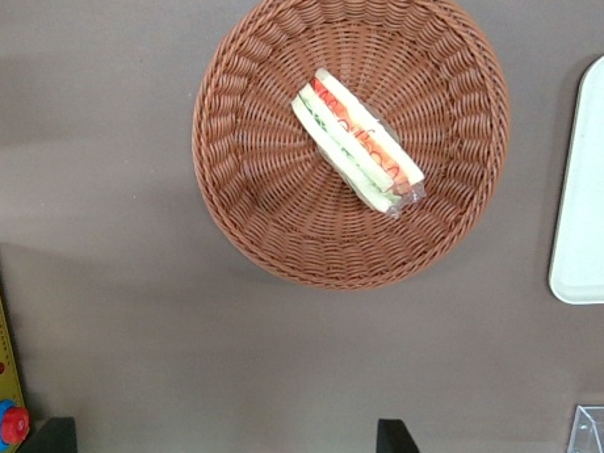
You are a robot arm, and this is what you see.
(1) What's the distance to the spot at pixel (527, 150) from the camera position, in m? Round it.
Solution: Approx. 0.54 metres.
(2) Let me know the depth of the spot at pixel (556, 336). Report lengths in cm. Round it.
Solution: Approx. 61 centimetres.
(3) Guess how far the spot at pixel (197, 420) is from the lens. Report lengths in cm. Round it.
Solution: Approx. 64 centimetres.
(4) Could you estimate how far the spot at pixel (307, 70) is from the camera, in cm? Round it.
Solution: Approx. 50 centimetres.
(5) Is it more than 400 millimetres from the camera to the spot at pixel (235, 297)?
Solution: Yes.
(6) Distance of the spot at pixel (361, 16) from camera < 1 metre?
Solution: Yes.
